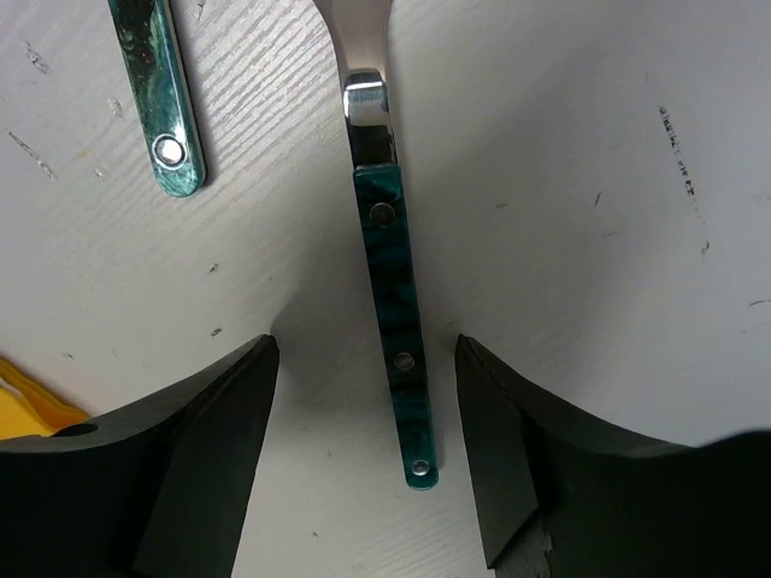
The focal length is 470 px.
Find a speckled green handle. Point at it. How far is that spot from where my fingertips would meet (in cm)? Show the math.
Where the fingertips would meet: pixel (365, 348), depth ≈ 14.9 cm
Speckled green handle: pixel (142, 21), depth ≈ 10.7 cm
Ahead = object depth − fingertip depth = 10.7 − 14.9 = -4.2 cm
Right of the fingertips ≈ -5.0 cm
Down from the fingertips ≈ -8.0 cm
Total distance = √(ahead² + right² + down²) = √((-4.2)² + (-5.0)² + (-8.0)²) = 10.3 cm
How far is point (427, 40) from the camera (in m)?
0.115
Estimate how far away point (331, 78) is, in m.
0.119
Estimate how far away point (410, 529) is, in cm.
19.1
